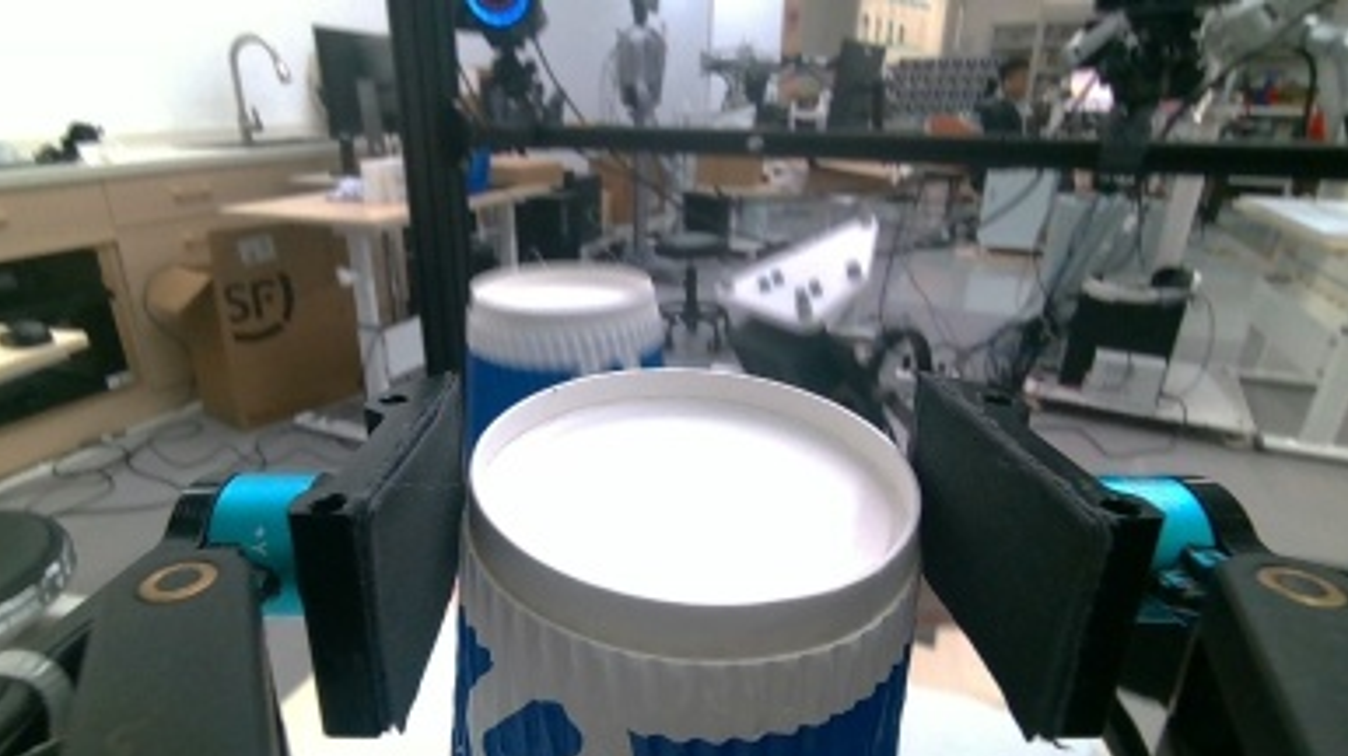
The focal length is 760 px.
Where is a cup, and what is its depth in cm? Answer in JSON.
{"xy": [684, 596], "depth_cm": 7.2}
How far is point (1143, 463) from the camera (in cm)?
237.7
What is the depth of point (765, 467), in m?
0.09
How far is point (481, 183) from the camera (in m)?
2.40
